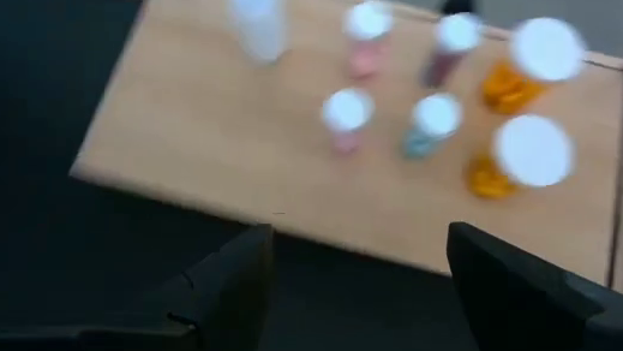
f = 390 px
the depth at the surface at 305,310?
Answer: ~31.3 cm
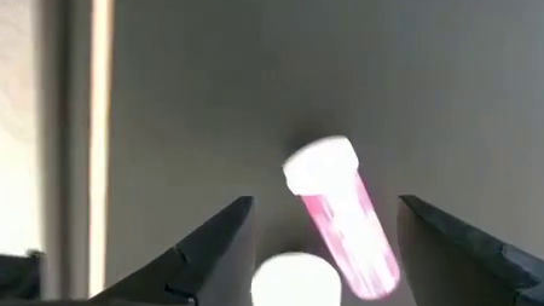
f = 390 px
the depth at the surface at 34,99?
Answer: ~15.6 cm
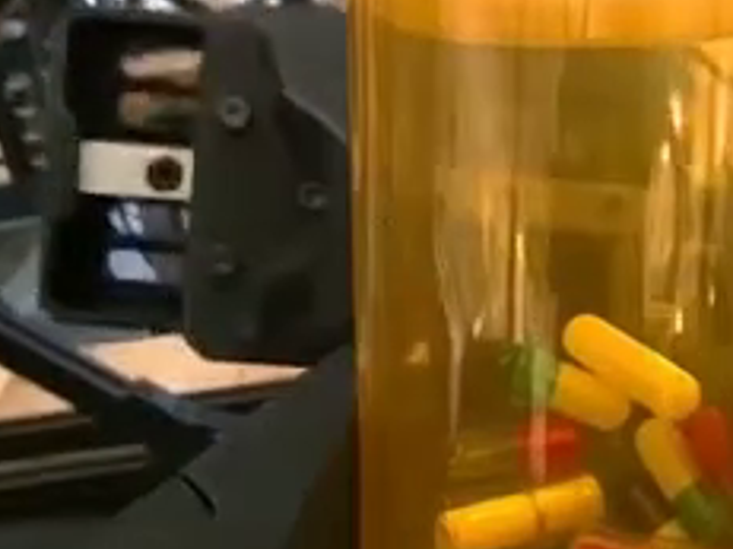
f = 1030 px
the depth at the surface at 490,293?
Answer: ~7.8 cm
